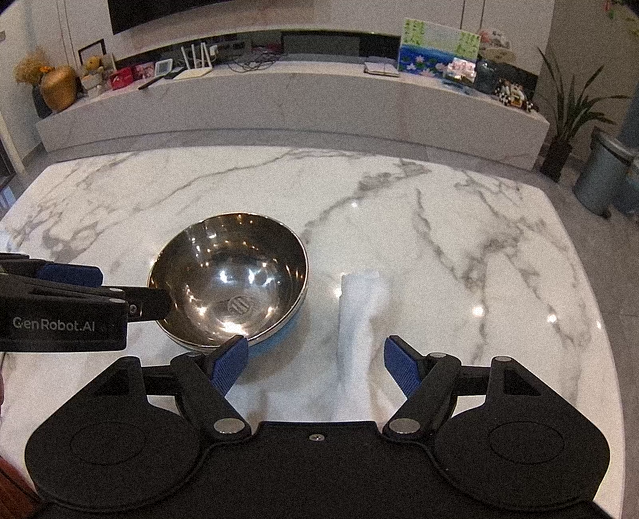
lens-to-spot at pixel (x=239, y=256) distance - 26.5 centimetres
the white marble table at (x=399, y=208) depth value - 37.6 centimetres
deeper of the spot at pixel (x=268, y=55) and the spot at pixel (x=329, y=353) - the spot at pixel (x=268, y=55)
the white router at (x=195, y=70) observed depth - 123.7 centimetres
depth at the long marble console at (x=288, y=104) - 124.7 centimetres
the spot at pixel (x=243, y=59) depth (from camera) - 127.4 centimetres
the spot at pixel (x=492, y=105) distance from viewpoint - 103.8 centimetres
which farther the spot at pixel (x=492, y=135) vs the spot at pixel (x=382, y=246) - the spot at pixel (x=492, y=135)
